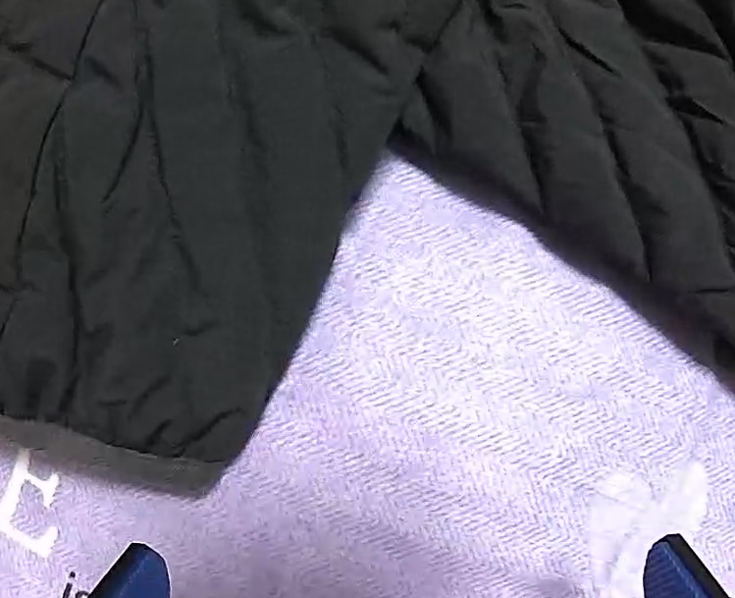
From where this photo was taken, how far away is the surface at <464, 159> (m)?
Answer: Depth: 0.193 m.
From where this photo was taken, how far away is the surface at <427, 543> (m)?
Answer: Depth: 0.179 m.
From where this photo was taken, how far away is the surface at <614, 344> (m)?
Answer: Depth: 0.193 m.
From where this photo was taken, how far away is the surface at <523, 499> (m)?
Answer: Depth: 0.182 m.
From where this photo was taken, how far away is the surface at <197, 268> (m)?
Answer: Depth: 0.167 m.
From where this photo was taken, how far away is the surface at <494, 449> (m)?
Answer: Depth: 0.186 m.
